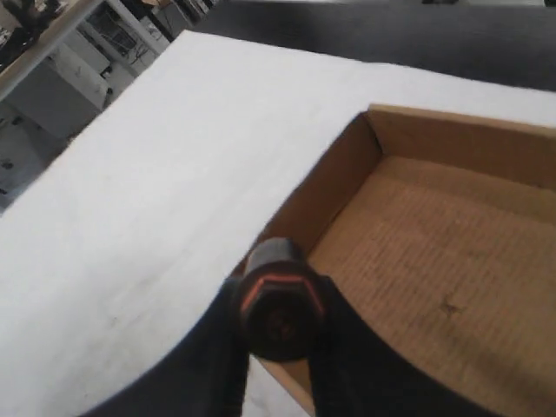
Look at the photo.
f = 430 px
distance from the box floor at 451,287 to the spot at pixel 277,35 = 0.372 m
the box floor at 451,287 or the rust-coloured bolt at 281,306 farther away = the box floor
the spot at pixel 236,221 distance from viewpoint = 0.329 m
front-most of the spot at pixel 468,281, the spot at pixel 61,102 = the spot at pixel 468,281
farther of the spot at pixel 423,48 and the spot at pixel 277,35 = the spot at pixel 277,35
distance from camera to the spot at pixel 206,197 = 0.371 m
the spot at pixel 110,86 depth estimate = 3.178 m
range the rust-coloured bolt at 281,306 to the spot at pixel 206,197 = 0.297 m
